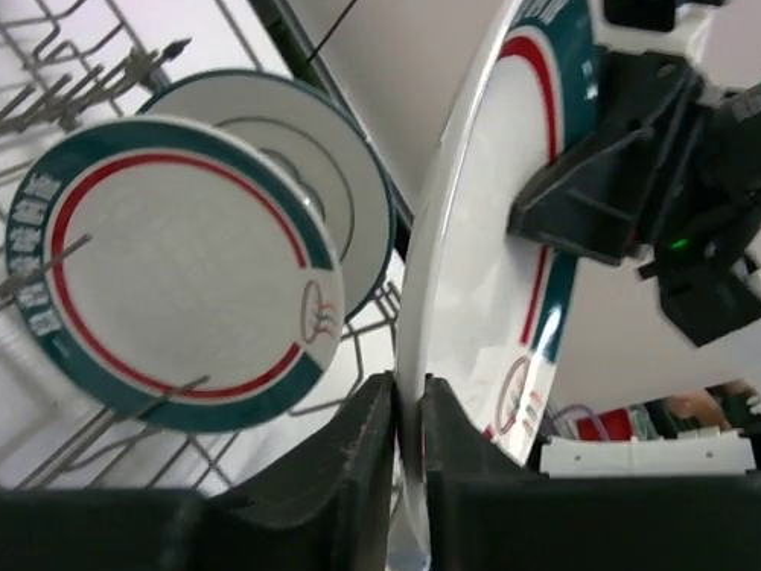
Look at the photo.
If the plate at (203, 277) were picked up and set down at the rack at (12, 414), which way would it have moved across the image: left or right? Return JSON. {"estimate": "left"}
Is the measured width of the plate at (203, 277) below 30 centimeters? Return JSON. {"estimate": true}
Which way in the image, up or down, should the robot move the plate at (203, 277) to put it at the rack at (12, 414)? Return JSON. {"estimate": "down"}
